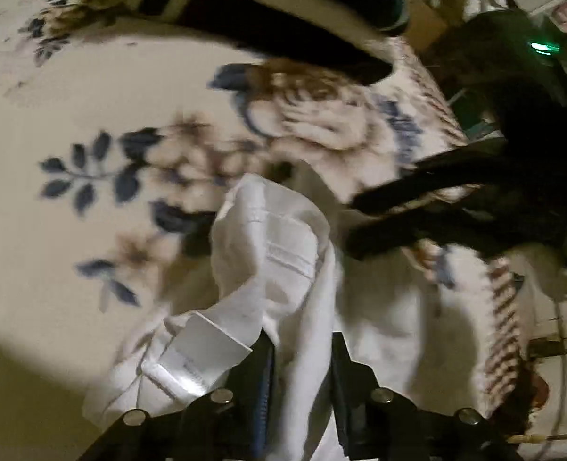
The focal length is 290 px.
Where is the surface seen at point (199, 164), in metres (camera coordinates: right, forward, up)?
(-0.057, 0.188, 0.046)

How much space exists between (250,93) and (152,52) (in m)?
0.10

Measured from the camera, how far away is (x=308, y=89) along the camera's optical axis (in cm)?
27.0

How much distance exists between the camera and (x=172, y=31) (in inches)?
8.73

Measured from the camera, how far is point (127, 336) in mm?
134

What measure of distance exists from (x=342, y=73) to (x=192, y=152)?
23.4 centimetres

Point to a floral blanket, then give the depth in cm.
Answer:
(60, 237), 13.1 cm

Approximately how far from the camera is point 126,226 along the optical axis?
0.503ft

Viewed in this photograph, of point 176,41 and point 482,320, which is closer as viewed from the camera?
point 176,41

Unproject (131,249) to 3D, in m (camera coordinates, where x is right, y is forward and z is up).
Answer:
(-0.088, 0.151, -0.009)

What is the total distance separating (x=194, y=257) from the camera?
16.6 centimetres

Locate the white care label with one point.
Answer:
(202, 350)

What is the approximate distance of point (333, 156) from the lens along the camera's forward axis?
0.25m

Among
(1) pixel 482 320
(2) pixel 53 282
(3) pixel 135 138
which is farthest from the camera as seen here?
(1) pixel 482 320

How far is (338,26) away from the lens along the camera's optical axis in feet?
0.82

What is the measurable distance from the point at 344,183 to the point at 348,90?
143mm

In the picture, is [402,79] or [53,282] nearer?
[53,282]

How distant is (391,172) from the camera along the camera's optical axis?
0.29 meters

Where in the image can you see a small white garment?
(287, 273)

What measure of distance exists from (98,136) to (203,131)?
0.250ft
